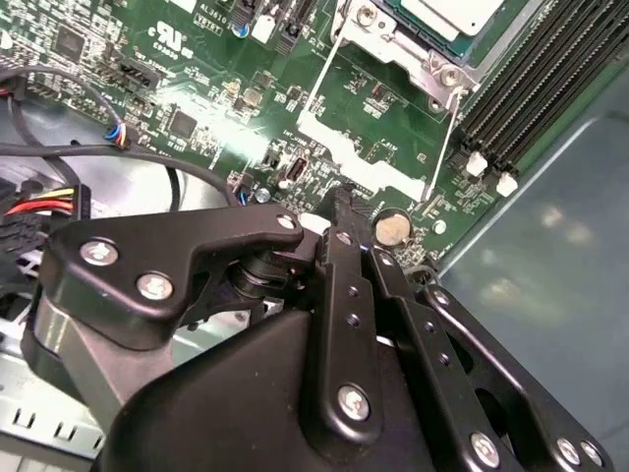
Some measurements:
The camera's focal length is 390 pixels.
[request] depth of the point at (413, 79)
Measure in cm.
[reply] 16.9 centimetres
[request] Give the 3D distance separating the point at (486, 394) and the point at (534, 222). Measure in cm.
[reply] 11.5 centimetres
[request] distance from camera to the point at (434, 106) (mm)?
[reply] 190 millimetres
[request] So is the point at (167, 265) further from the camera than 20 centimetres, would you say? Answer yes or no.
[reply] no
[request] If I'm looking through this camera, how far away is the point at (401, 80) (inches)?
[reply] 7.2 inches
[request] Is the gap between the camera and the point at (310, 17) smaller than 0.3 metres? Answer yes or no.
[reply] yes
